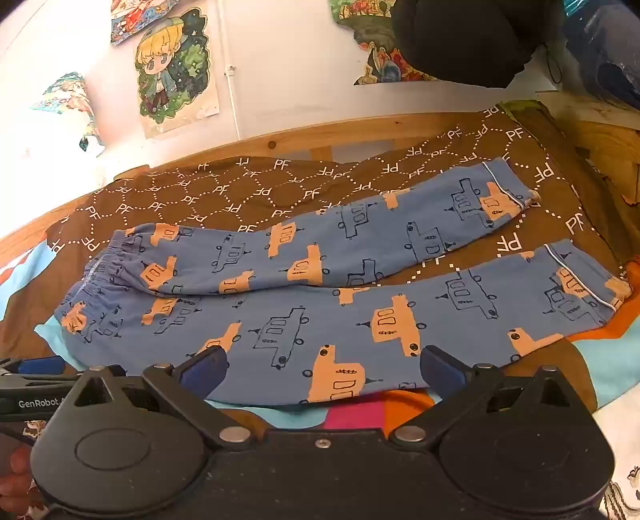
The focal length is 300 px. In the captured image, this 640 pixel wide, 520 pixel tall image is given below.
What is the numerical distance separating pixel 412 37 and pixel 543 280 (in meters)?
0.415

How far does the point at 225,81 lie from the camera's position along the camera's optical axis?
607mm

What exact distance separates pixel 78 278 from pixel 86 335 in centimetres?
11.9

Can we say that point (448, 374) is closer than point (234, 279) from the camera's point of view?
Yes

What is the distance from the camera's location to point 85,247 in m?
0.376

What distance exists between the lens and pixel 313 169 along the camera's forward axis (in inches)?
24.03

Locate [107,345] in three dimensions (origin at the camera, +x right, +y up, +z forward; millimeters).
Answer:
(-253, -81, 276)

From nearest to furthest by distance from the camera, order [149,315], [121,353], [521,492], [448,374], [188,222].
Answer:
[521,492], [448,374], [121,353], [149,315], [188,222]

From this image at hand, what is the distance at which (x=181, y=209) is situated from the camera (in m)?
0.519

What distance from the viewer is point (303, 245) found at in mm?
405

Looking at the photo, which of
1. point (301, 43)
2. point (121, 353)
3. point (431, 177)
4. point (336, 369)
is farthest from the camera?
point (301, 43)

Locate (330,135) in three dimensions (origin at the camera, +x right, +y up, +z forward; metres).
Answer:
(0.014, 0.306, 0.603)

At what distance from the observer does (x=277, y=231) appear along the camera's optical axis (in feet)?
1.497

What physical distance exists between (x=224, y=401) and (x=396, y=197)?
33.3 cm

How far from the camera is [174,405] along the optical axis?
6.2cm

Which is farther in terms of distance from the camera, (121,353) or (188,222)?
(188,222)

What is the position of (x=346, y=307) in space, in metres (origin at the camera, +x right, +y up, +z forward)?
(0.023, -0.033, 0.309)

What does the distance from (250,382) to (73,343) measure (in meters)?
0.250

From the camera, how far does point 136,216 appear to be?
46.3cm

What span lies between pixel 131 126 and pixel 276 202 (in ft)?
1.898

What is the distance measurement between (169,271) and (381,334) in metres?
0.323

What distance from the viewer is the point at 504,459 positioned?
4.2 centimetres

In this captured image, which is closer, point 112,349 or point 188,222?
point 112,349
